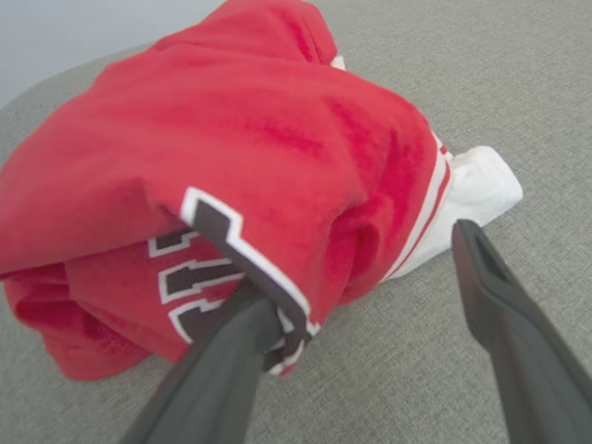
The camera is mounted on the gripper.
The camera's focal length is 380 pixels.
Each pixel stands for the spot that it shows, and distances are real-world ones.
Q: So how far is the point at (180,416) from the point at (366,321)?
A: 11.1cm.
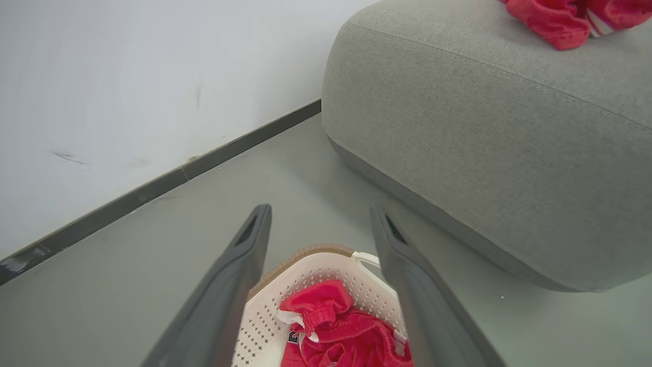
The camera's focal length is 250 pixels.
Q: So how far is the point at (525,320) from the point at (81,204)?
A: 89.8cm.
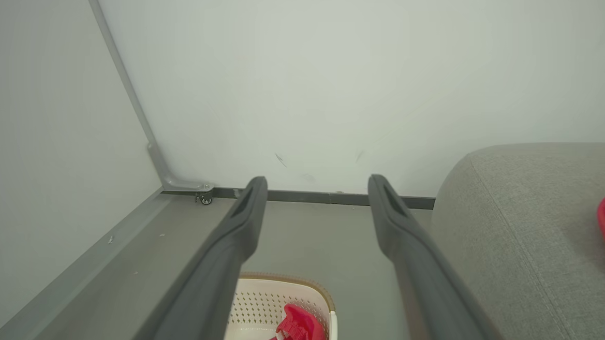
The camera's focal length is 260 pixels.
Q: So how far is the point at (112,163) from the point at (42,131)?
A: 20.4cm.
